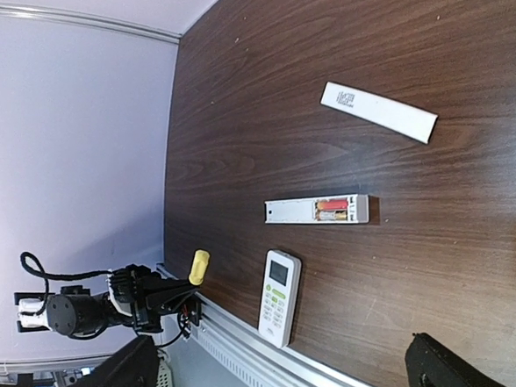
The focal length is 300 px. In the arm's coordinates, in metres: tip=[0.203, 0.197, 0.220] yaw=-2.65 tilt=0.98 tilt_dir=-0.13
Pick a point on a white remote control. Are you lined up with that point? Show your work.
White remote control: at (283, 272)
Going straight down, the gripper lands at: (465, 270)
Gap right in the image ≈ -0.229 m
Gap up in the image ≈ -0.016 m
Image right, in the arm's axes = (cos(yaw), sin(yaw)) = (cos(-2.65), sin(-2.65)) = (-0.882, -0.472)
Image up, in the arm's axes = (-sin(yaw), cos(yaw)) = (0.472, -0.882)
Move = gap right × image right + gap up × image up = -0.229 × (-0.882, -0.472) + (-0.016) × (0.472, -0.882) = (0.194, 0.122) m
Goal = tip + move = (0.203, 0.197) + (0.194, 0.122) = (0.397, 0.319) m
Length of the move = √(0.194² + 0.122²) = 0.229 m
Lined up (within 0.02 m)? 0.229 ≥ 0.02, so no
